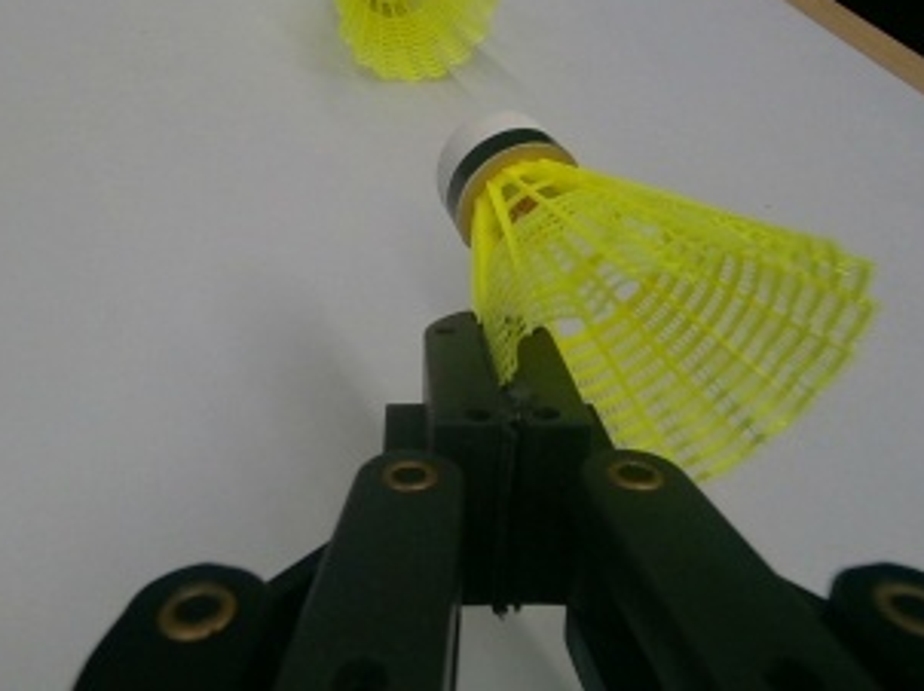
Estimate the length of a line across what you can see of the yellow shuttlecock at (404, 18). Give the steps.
Real size ≈ 6.2 cm
Edges: (341, 18), (488, 18)
Apparent size = 488 - 341 = 147 px
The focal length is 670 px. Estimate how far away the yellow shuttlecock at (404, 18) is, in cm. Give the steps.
Depth = focal length * real size / apparent size = 670 * 6.2 / 147 = 28.3 cm
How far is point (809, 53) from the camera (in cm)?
35.7
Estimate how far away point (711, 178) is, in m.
0.272
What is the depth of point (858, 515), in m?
0.188
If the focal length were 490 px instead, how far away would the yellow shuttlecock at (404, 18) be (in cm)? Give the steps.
Depth = focal length * real size / apparent size = 490 * 6.2 / 147 = 20.7 cm
